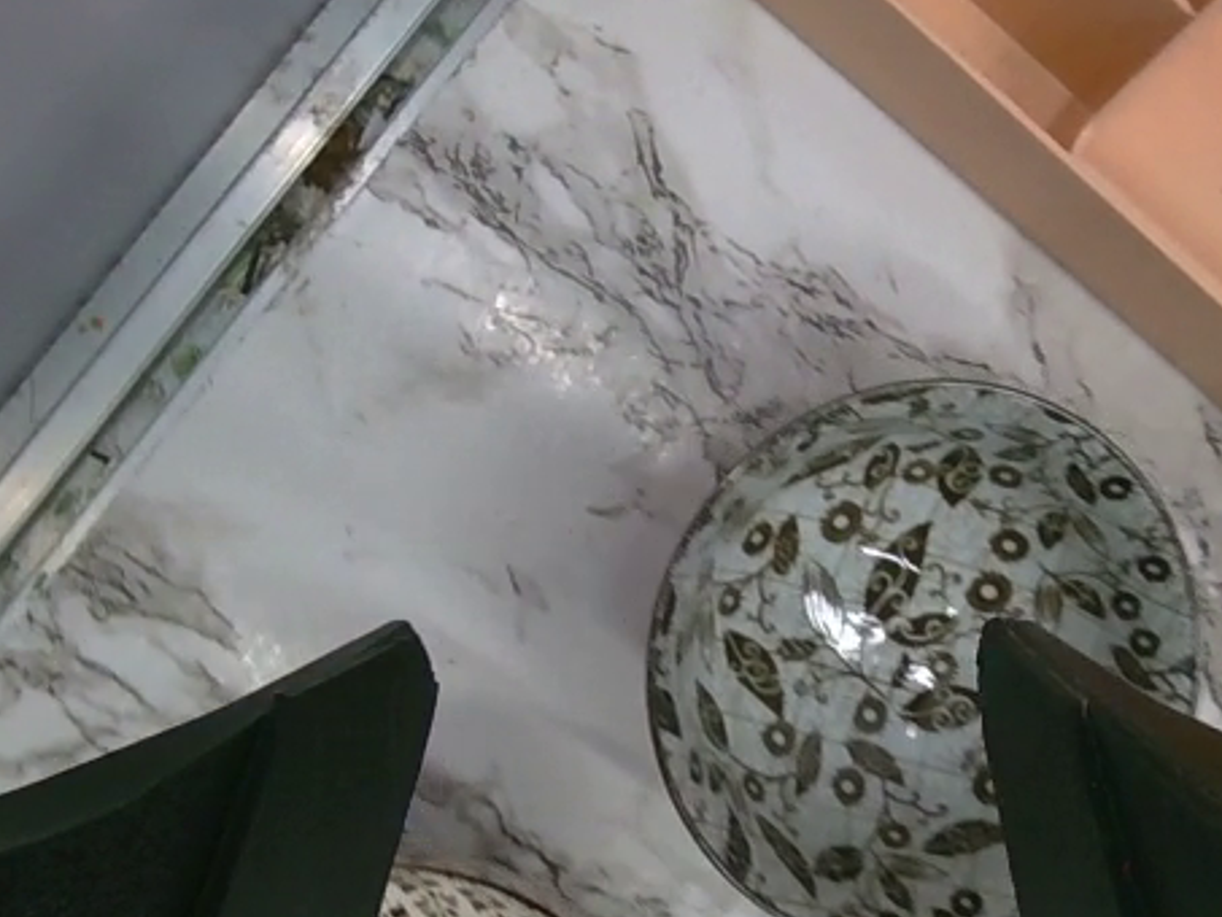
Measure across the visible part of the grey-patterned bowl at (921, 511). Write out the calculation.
Actual size ~ 11.6 cm
Edge pixels: (730, 878), (1091, 428)
Size in pixels = sqrt((1091 - 730)**2 + (878 - 428)**2) = 577 px
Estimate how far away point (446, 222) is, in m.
0.244
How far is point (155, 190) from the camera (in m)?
0.237
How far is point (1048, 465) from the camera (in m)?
0.227
